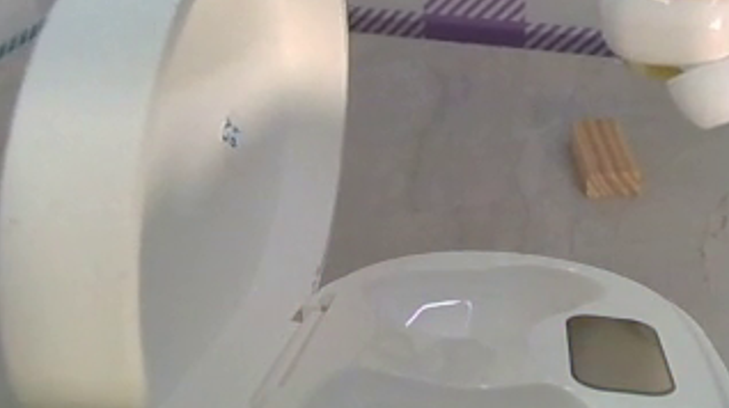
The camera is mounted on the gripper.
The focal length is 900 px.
To switch this shot from landscape to portrait, suppose you rotate it a quarter turn to the left, counterclockwise. Would the block at 608,175 then sit above or below the lid? Above.
As the camera sees it, on which side, left or right, is the lid free to be touched without a sideways swipe also catching the block at 608,175? Left.
